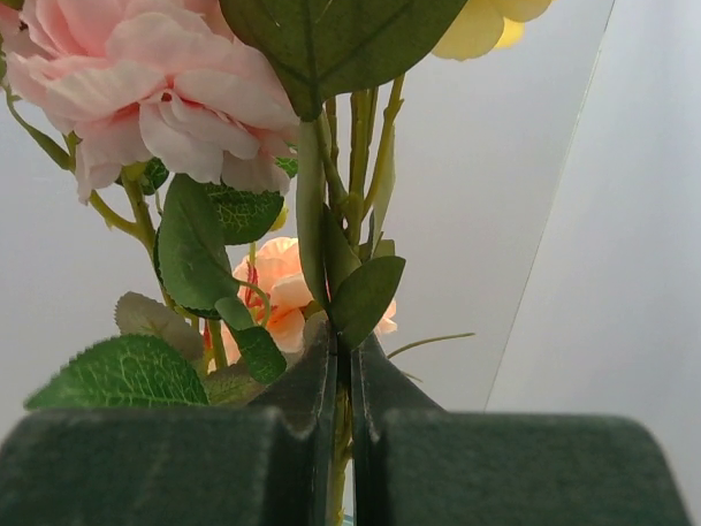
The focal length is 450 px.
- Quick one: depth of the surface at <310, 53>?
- Maybe 10.2 centimeters.
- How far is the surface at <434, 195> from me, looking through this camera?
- 54.3 centimeters or so.
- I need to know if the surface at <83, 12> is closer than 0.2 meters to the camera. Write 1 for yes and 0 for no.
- 1
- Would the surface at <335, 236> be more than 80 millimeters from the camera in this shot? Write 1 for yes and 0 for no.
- 1
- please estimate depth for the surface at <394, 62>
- It's 10.4 centimeters away.
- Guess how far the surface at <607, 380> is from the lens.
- Estimated at 42.9 centimeters.
